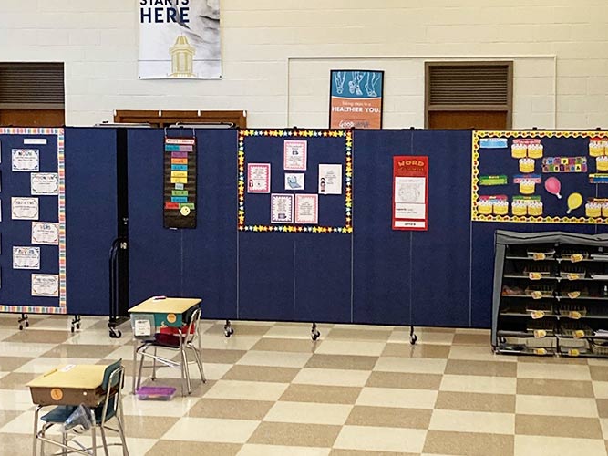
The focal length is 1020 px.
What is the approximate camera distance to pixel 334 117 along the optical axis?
1214cm

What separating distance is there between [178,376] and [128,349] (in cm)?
111

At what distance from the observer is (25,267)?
402 inches

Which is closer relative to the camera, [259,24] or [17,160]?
[17,160]

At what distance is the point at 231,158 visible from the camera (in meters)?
9.86

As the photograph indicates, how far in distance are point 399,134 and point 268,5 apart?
3.48 m

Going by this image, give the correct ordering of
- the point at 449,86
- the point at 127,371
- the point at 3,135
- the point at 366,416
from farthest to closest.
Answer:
the point at 449,86
the point at 3,135
the point at 127,371
the point at 366,416

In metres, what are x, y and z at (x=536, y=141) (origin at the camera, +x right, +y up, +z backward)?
(2.13, 0.79, -9.33)

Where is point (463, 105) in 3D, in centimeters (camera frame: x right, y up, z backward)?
(188, 145, -1201)

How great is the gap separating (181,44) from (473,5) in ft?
11.6

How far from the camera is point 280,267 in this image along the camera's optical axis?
9865mm

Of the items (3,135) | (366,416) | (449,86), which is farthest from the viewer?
(449,86)

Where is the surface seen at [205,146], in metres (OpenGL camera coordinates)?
(-0.95, 0.79, -9.88)

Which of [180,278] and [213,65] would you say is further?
[213,65]

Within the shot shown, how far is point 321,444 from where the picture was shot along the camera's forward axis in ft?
21.5

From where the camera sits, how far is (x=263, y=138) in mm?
9765

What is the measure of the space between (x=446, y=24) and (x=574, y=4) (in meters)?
1.48

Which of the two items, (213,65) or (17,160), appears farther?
(213,65)

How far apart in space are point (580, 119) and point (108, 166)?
5.42m

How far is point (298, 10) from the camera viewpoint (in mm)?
12222

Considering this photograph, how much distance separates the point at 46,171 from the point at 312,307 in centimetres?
296

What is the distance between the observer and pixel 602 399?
300 inches

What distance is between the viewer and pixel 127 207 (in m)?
10.1
